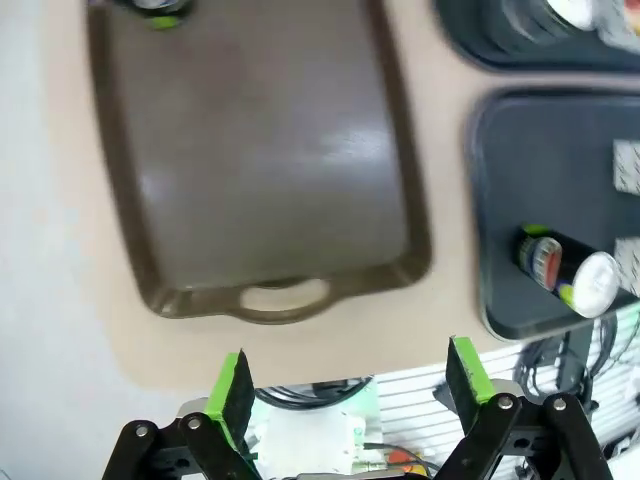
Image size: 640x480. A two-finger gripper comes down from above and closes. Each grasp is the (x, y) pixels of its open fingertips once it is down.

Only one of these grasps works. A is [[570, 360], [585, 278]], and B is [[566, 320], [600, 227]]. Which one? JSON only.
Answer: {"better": "B", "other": "finger_hits_object"}

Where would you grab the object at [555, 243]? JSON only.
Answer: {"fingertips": [[557, 311], [599, 235]]}

